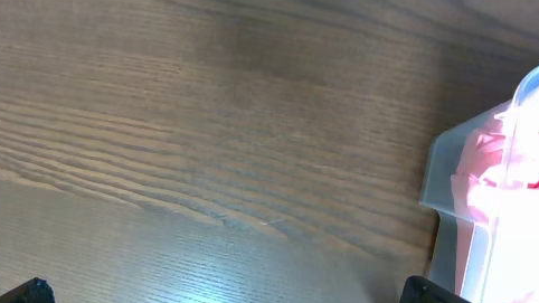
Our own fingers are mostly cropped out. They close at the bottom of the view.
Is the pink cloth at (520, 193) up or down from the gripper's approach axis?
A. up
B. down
B

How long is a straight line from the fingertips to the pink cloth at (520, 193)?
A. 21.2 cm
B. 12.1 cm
A

